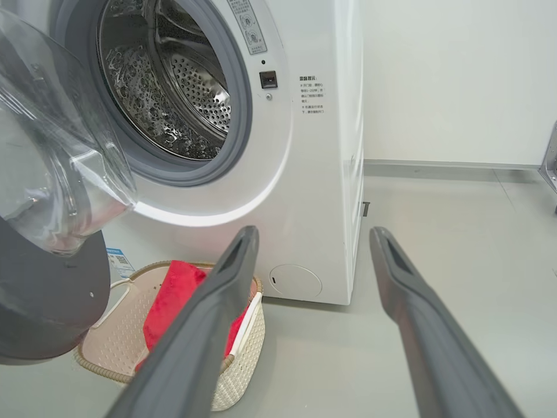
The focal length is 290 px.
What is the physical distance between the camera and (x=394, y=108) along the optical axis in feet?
2.84

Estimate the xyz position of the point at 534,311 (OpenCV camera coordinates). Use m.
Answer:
(0.517, 0.206, 0.506)

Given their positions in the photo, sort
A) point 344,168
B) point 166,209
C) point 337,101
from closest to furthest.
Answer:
point 337,101, point 344,168, point 166,209

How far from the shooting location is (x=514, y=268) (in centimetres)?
60.2

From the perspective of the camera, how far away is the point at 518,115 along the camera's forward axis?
758 mm

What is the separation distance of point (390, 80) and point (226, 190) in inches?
24.78

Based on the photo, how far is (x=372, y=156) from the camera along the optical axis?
38.46 inches

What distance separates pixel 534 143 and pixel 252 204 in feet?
2.89

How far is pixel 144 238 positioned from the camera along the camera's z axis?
0.61 metres

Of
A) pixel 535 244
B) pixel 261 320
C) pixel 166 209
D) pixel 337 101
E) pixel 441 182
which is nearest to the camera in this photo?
pixel 337 101

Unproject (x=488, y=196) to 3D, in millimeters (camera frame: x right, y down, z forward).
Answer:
(671, -43, 850)

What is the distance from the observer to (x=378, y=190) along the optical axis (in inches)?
38.65

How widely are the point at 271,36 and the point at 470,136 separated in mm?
770

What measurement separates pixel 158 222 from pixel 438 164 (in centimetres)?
86.5

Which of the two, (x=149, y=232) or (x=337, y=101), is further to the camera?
(x=149, y=232)

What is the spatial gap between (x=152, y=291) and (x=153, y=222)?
14.5 cm

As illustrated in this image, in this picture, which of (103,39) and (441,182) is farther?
(441,182)

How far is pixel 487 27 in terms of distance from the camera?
68.1 centimetres

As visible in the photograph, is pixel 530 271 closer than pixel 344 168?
No

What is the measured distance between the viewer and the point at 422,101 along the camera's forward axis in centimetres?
82.8

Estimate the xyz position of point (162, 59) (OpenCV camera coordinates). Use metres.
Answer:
(-0.309, -0.397, 0.802)

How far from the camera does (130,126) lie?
0.57 metres

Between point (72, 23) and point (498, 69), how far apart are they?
36.73 inches
